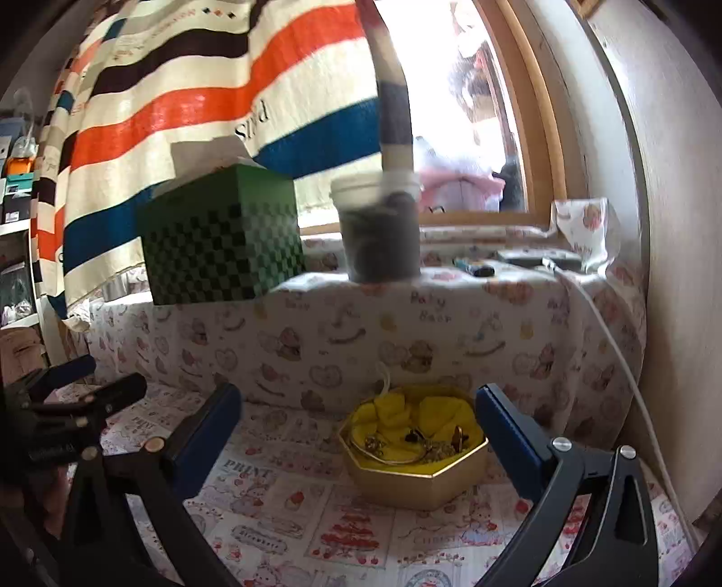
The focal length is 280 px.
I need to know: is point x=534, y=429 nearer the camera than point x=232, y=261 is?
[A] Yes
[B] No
A
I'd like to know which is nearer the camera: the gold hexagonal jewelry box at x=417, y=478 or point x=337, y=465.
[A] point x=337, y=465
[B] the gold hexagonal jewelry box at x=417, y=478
B
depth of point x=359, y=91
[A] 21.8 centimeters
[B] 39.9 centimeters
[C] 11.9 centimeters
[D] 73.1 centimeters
A
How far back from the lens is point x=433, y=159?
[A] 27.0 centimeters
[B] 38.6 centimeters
B
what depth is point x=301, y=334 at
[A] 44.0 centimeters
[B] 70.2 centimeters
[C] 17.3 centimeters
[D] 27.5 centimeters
D
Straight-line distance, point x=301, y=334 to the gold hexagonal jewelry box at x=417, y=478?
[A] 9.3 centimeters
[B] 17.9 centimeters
B
